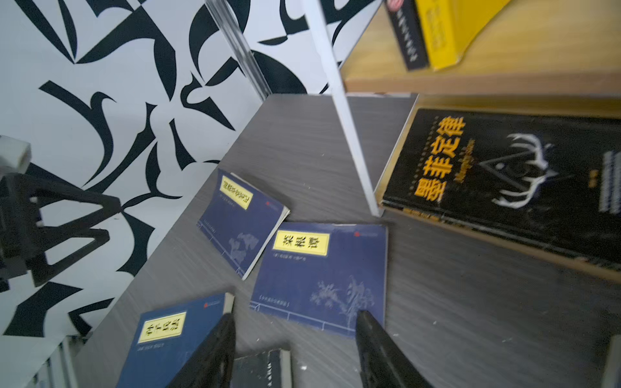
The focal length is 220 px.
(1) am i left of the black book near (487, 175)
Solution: yep
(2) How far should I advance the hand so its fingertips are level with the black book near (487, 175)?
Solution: 16 cm
